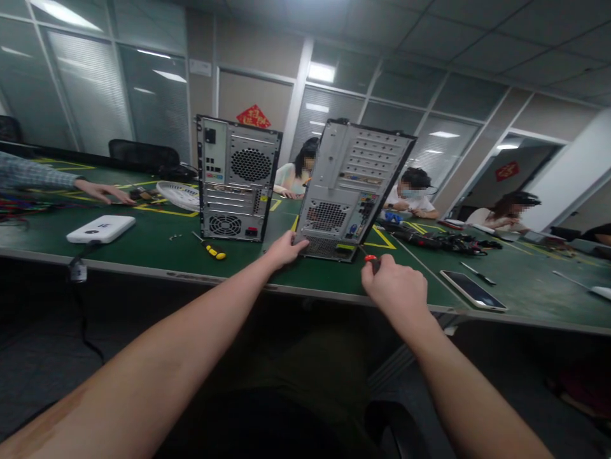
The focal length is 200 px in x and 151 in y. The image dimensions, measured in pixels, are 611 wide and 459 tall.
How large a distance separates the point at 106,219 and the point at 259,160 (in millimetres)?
419

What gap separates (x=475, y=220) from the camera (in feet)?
5.646

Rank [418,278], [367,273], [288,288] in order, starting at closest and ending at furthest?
[418,278] → [367,273] → [288,288]

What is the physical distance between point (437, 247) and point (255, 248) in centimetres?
69.6

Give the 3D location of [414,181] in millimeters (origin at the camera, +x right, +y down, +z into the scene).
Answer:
(770, -448, 1420)

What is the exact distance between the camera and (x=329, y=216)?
0.484 metres

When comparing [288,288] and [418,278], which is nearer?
[418,278]

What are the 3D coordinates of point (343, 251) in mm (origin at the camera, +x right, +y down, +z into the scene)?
(105, 80, 542)

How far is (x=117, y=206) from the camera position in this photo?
69.4cm

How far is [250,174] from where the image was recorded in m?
0.483

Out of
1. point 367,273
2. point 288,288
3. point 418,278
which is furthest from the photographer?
point 288,288

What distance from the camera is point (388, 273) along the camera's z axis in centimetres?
30.8

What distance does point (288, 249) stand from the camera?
1.485 feet

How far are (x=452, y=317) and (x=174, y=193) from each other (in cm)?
98.5

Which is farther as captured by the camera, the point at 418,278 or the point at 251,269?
the point at 251,269

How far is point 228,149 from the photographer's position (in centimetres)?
44.8

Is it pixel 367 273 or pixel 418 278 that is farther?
pixel 367 273

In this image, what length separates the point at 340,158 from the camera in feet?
1.353

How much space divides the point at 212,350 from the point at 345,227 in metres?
0.393

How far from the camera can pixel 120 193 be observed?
67.8 cm

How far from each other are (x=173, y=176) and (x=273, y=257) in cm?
112.0

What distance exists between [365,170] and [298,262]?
13.40 inches

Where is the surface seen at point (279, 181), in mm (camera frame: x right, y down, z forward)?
(-191, -475, 1550)
